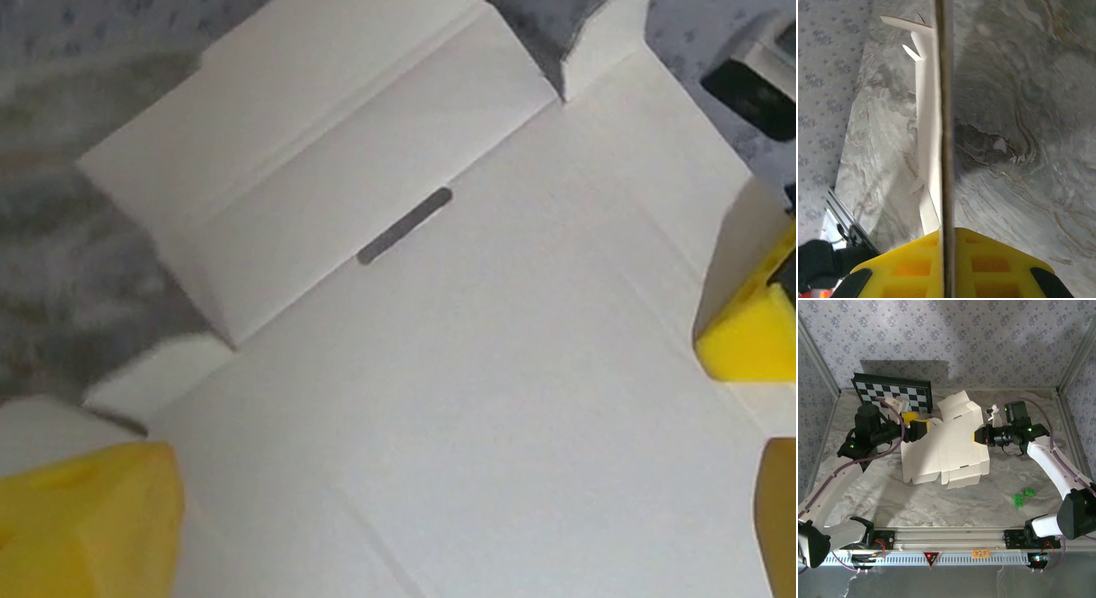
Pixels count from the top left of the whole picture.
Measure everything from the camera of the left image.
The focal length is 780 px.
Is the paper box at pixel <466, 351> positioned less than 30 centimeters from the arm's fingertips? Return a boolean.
true

